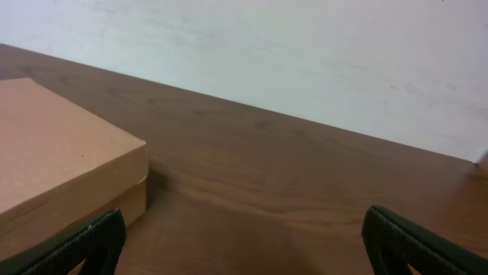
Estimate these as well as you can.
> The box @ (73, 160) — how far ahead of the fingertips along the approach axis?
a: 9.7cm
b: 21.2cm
a
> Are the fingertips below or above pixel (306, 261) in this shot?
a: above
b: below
a
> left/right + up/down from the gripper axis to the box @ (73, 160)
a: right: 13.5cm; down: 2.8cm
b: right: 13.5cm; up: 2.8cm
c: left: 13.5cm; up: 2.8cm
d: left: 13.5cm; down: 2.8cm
d
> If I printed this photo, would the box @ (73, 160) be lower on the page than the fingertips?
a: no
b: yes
a
